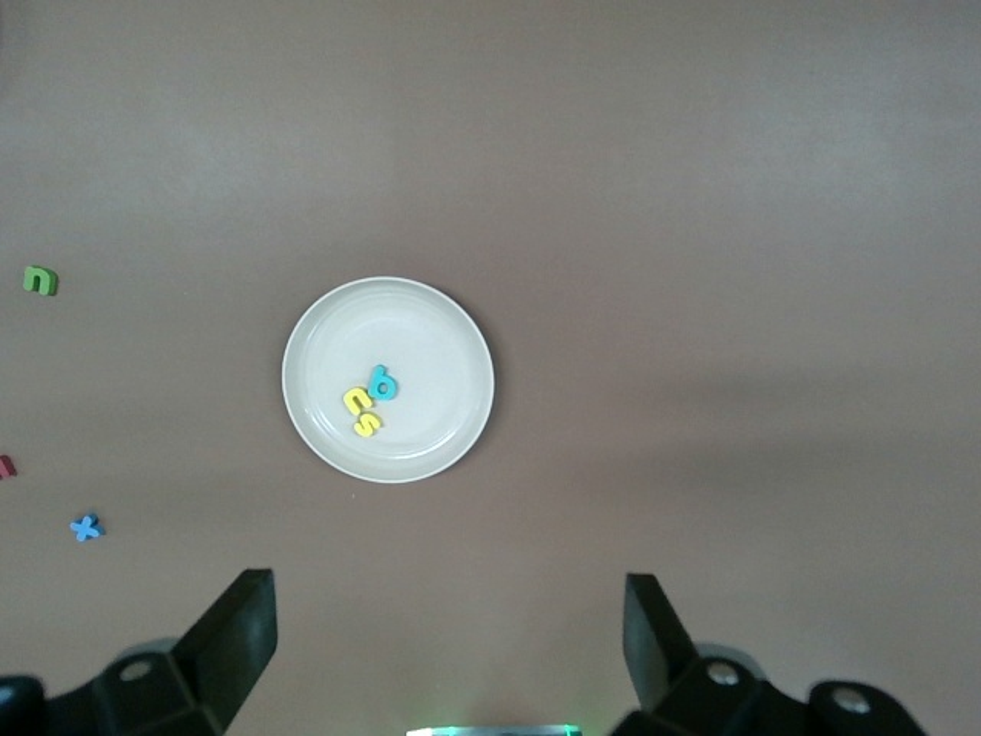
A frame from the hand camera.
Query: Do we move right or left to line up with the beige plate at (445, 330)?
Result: Left
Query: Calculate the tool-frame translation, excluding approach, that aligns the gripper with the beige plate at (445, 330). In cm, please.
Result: Left 3.2 cm and up 5.1 cm
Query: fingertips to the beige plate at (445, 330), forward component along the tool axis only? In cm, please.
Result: 40.5 cm
